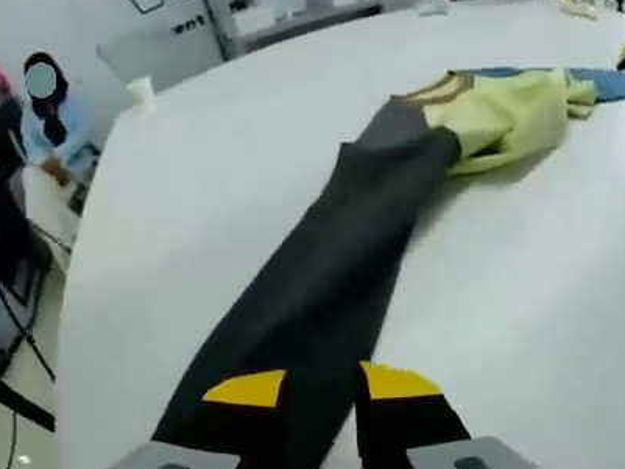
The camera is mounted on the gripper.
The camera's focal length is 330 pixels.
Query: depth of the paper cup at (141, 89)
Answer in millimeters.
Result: 707 mm.
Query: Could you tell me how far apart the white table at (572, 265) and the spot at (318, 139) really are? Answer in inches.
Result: 11.1 in.
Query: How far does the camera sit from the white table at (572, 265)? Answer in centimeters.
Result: 16.5 cm.
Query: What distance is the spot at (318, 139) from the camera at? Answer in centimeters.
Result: 35.9 cm.
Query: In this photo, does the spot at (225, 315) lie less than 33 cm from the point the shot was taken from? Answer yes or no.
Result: Yes.
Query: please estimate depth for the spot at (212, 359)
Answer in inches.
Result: 7.4 in.
